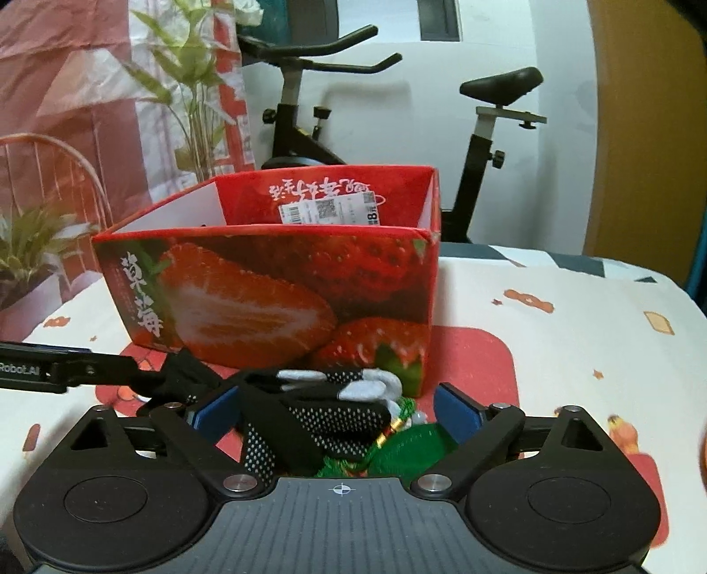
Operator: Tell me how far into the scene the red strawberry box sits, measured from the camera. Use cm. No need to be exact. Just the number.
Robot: 19
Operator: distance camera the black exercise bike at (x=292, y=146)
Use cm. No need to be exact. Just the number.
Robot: 91
